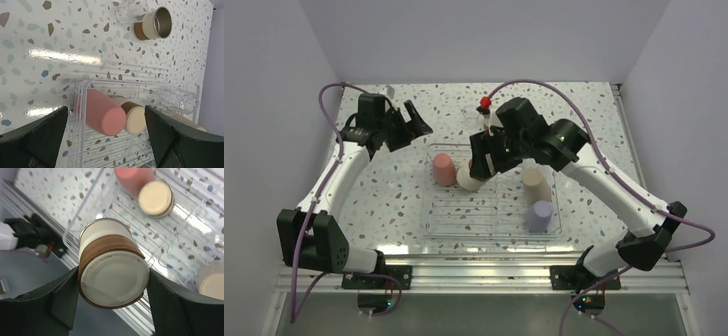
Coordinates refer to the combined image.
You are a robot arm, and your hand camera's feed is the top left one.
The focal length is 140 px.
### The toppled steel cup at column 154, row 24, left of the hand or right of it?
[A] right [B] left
[A]

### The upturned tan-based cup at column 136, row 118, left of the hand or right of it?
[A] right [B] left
[A]

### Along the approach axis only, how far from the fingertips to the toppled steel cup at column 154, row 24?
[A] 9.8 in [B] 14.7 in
[A]

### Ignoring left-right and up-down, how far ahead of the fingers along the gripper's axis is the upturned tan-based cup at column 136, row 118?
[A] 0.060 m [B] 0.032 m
[A]

